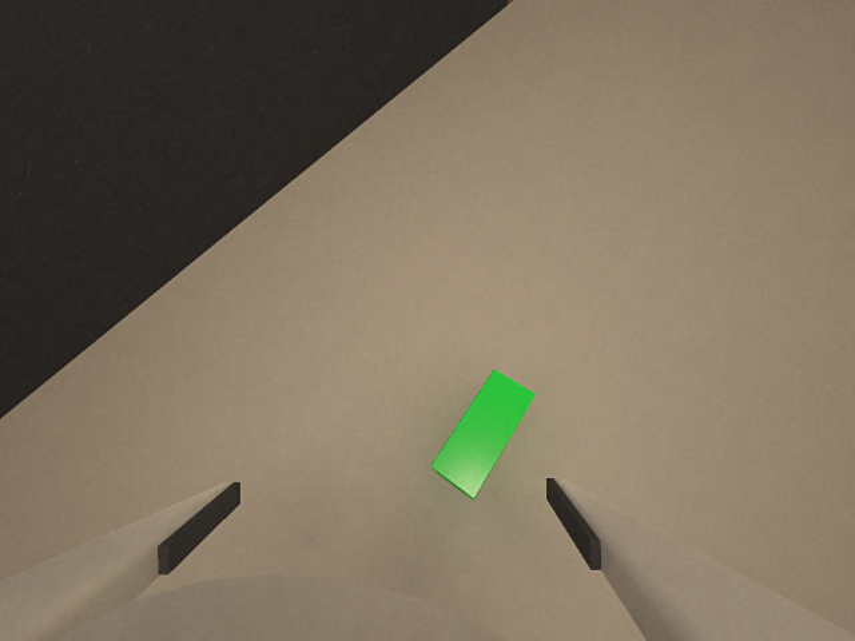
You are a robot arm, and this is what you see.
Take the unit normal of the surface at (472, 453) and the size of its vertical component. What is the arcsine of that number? about 90 degrees
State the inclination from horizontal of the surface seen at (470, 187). about 0 degrees
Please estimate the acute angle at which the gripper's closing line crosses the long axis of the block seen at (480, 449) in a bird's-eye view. about 54 degrees
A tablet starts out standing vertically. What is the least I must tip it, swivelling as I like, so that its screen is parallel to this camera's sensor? about 63 degrees
